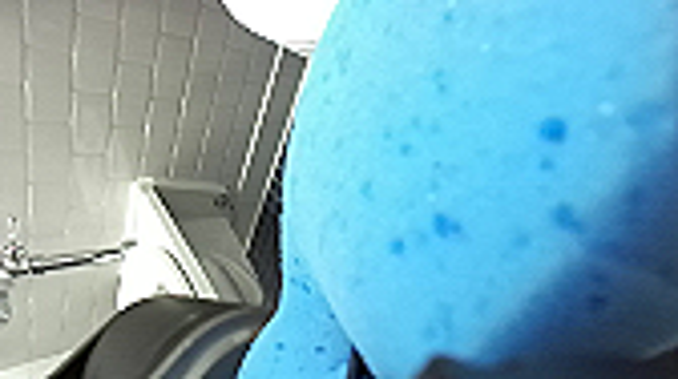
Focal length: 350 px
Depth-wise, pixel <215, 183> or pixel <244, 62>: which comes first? Pixel <244, 62>.
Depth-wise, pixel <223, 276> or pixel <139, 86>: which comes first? Pixel <139, 86>.
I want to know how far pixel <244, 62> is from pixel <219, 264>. 58.6 centimetres.
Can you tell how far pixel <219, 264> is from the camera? 105.5 centimetres.
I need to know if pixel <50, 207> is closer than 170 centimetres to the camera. Yes.
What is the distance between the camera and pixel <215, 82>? 95.0 centimetres.
